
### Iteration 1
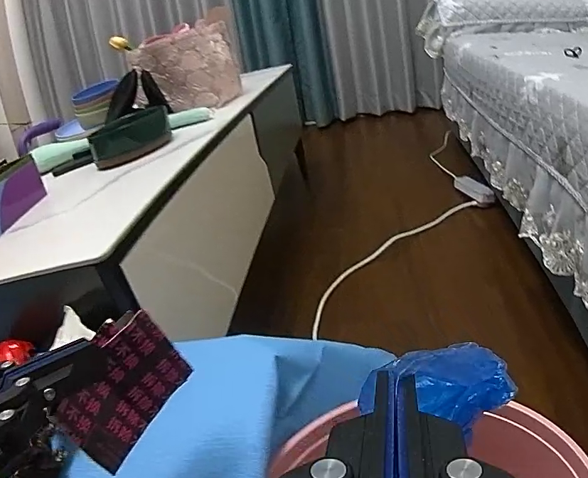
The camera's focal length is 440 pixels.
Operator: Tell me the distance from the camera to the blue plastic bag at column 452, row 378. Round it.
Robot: 0.13 metres
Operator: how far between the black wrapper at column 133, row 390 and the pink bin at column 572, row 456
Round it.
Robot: 0.28 metres
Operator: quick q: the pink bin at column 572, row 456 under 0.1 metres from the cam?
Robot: nope

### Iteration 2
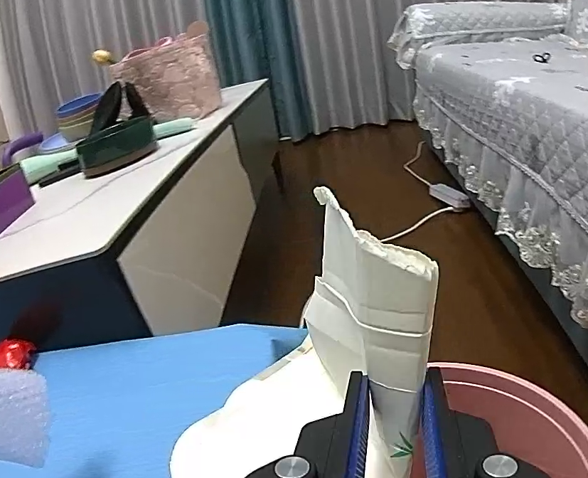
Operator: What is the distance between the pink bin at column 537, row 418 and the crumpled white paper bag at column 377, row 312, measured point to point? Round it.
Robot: 0.26 metres
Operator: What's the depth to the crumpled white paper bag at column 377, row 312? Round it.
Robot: 0.11 metres
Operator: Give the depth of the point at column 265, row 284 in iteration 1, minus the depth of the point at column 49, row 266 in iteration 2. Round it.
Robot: 0.63 metres
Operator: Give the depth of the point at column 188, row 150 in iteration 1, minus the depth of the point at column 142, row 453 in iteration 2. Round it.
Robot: 0.33 metres
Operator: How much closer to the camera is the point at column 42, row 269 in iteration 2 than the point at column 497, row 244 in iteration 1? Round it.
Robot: 0.55 metres
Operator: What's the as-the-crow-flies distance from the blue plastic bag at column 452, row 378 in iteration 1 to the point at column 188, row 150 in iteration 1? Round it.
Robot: 0.55 metres
